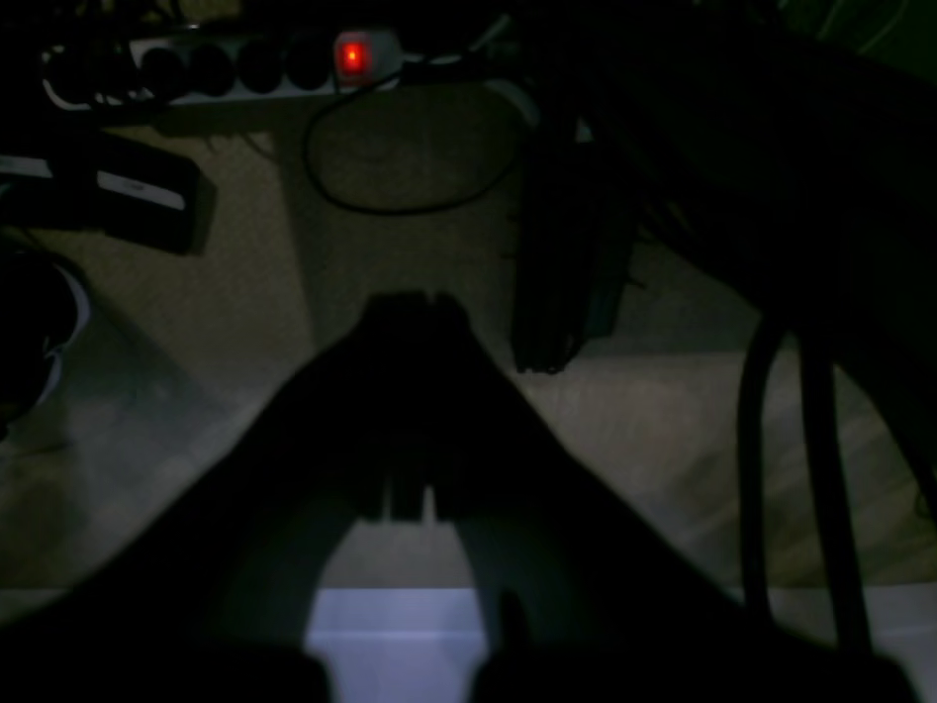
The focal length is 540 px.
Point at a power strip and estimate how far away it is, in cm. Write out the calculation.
Location: (222, 68)
Edges: (43, 78), (403, 56)
Size in pixels = sqrt((403 - 43)^2 + (78 - 56)^2) = 361 px
Physical size: about 30.3 cm
Depth = focal length * physical size / size in pixels = 540 * 30.3 / 361 = 45.3 cm
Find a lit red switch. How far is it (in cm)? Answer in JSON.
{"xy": [353, 57], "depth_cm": 43.7}
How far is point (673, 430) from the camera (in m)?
0.893
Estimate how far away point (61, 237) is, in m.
0.656
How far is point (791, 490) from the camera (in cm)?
101.2
